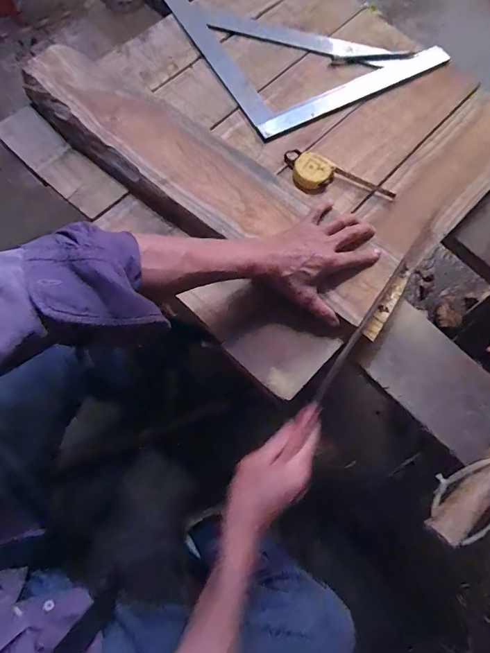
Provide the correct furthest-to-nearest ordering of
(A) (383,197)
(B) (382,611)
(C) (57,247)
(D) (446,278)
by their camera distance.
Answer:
(D) (446,278) > (B) (382,611) > (A) (383,197) > (C) (57,247)

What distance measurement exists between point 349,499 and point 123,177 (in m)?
0.895

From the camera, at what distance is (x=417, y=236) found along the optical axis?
60.1cm

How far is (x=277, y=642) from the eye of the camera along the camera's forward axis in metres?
0.448

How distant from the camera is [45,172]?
61.0 centimetres

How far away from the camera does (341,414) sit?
106.6 cm

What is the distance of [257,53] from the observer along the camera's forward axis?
706 millimetres

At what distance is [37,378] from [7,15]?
143.6 cm

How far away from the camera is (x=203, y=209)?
56.3 centimetres

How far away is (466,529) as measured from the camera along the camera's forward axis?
18.59 inches

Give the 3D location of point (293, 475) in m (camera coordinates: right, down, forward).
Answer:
(0.054, 0.165, 0.431)

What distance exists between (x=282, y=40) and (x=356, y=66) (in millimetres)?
146

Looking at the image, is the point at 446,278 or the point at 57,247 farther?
the point at 446,278

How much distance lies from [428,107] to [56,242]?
682 mm

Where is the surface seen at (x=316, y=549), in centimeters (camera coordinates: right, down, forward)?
(17.8, 55.4, 96.9)

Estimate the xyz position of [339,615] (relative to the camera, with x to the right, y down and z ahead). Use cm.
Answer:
(11.0, 33.9, 45.7)

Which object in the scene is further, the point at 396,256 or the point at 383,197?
the point at 383,197

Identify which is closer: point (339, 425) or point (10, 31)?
point (339, 425)

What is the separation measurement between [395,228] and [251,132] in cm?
28.6

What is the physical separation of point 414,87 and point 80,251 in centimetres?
68.1

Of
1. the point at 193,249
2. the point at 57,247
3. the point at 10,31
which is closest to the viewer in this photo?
the point at 57,247

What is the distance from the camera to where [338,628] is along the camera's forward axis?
0.449 m

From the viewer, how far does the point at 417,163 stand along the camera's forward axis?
64.9 centimetres
